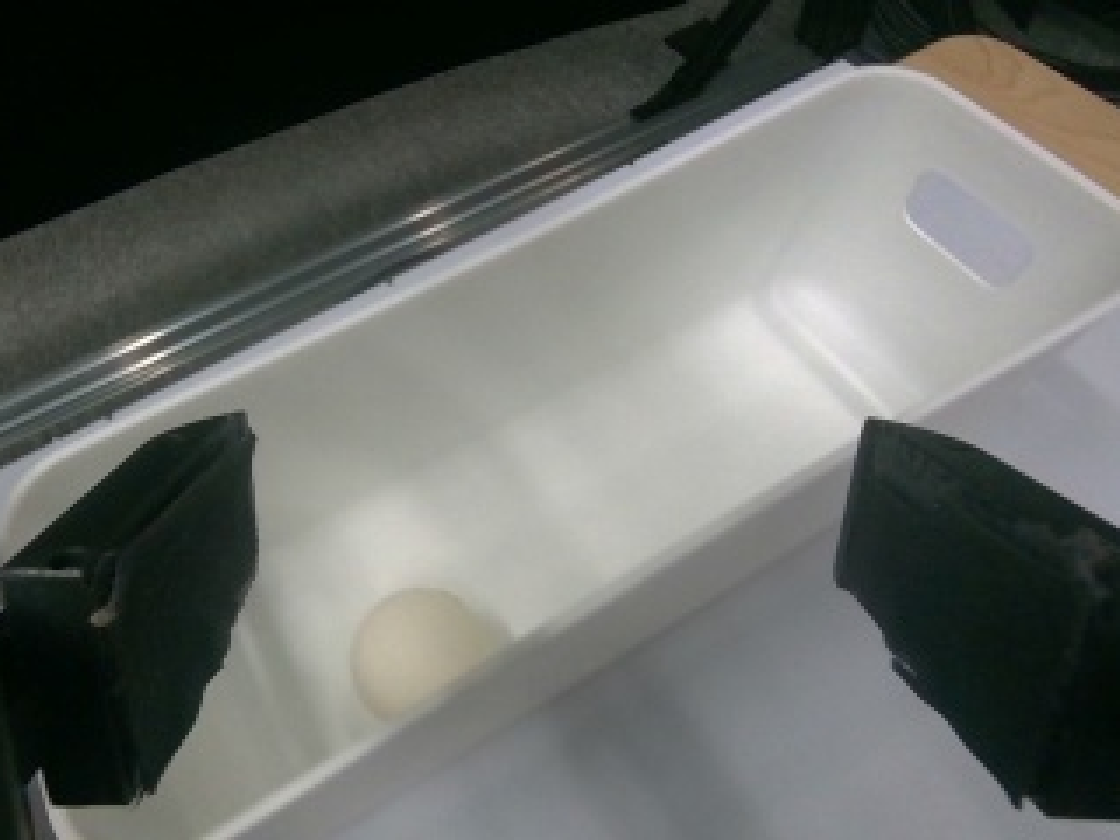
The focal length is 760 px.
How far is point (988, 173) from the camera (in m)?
0.212
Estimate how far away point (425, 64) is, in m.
1.245
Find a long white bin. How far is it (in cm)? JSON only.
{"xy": [558, 425], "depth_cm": 27.9}
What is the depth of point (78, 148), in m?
1.105
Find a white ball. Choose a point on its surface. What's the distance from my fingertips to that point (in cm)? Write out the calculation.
Where the fingertips would meet: pixel (531, 463), depth ~ 11.2 cm
White ball: pixel (425, 638), depth ~ 23.1 cm
Forward = object depth - fingertip depth = 23.1 - 11.2 = 11.9 cm
Right of the fingertips ~ -2.3 cm
Down from the fingertips ~ 6.0 cm
Total distance = sqrt(forward**2 + right**2 + down**2) = sqrt(11.9**2 + (-2.3)**2 + 6.0**2) = 13.5 cm
